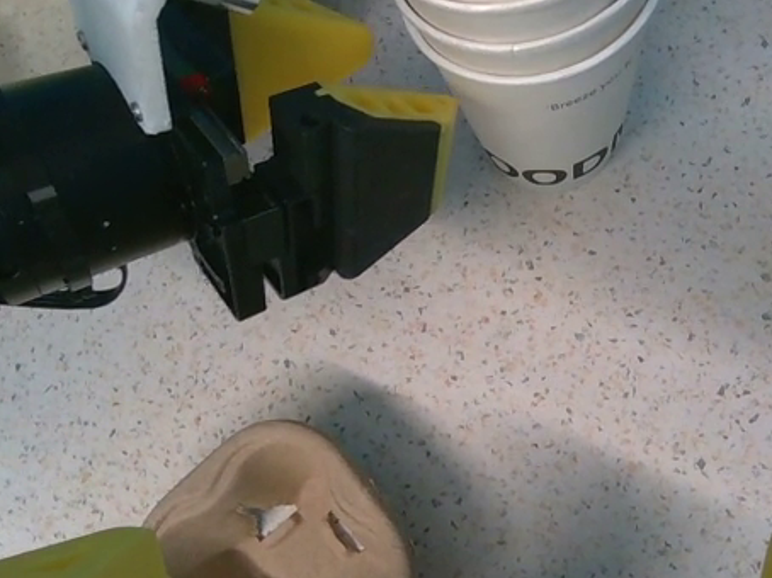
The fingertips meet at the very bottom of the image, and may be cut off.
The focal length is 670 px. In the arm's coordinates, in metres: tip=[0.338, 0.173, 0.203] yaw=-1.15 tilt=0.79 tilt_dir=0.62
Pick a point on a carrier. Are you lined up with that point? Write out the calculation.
Carrier: at (271, 570)
Where the gripper would land if lowered straight down: (551, 536)
Offset right in the image ≈ -0.122 m
Offset up in the image ≈ -0.013 m
Image right, in the arm's axes = (cos(yaw), sin(yaw)) = (cos(-1.15), sin(-1.15)) = (0.408, -0.913)
Image up, in the arm's axes = (-sin(yaw), cos(yaw)) = (0.913, 0.408)
Move = offset right × image right + offset up × image up = -0.122 × (0.408, -0.913) + (-0.013) × (0.913, 0.408) = (-0.062, 0.106) m
Goal = tip + move = (0.338, 0.173) + (-0.062, 0.106) = (0.276, 0.279) m
Length of the move = √((-0.062)² + 0.106²) = 0.123 m
Lined up (within 0.02 m)? 0.123 ≥ 0.02, so no
